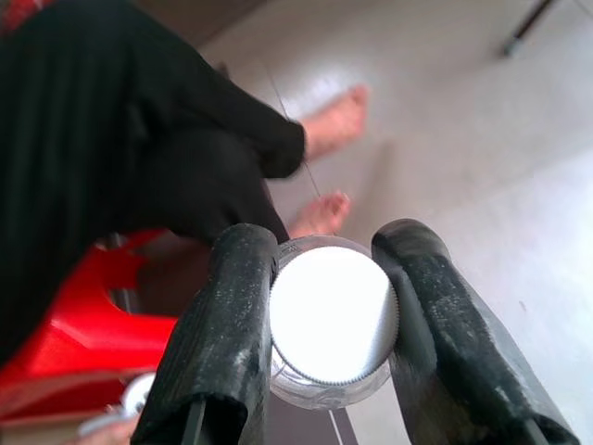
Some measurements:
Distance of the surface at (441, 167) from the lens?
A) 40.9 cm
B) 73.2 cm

B) 73.2 cm

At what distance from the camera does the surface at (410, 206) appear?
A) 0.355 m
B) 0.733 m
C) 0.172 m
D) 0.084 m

B) 0.733 m

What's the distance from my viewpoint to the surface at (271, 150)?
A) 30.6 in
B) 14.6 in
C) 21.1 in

C) 21.1 in

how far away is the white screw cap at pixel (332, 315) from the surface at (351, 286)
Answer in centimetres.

0.7 cm

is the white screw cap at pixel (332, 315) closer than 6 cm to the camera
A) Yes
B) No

B) No

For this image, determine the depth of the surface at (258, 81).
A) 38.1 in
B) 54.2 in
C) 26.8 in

A) 38.1 in

